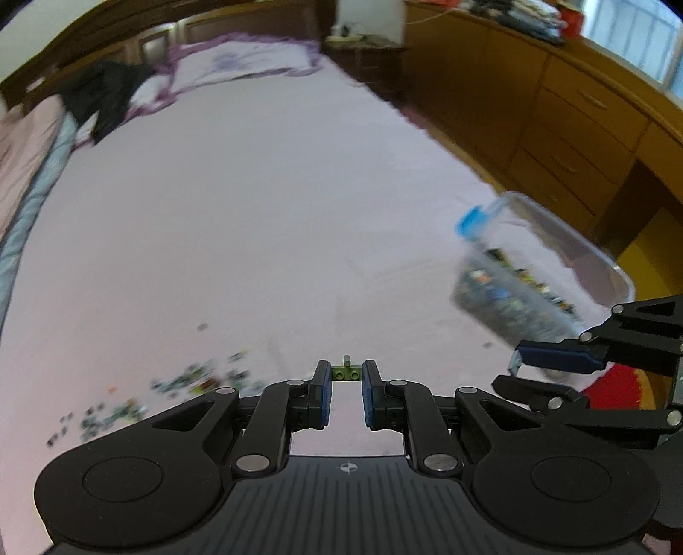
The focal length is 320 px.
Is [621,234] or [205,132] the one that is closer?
[205,132]

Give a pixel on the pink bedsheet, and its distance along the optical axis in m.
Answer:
[255, 213], 0.577 m

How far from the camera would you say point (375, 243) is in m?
0.539

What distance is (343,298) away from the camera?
1.549ft

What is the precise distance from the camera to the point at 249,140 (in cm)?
75.0

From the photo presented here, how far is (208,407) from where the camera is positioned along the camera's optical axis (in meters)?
0.086

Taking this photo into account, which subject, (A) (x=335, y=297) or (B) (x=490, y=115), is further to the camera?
(B) (x=490, y=115)

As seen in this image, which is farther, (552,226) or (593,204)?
(593,204)

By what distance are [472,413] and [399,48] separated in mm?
1810

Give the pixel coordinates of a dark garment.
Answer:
[102,94]

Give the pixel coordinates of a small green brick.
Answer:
[347,374]

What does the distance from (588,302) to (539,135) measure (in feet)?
3.351

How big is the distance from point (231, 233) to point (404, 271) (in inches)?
12.27

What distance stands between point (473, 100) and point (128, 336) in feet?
5.580

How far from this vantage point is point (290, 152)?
70.9 cm

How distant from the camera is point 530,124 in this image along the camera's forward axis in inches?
42.45

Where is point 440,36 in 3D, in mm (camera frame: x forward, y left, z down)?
(1292, -500, -1418)

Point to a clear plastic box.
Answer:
[520,278]

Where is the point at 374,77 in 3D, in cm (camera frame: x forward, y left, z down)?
(138.6, -12.6, -111.8)

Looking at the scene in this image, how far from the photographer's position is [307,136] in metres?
0.760

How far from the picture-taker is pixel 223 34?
43.60 inches
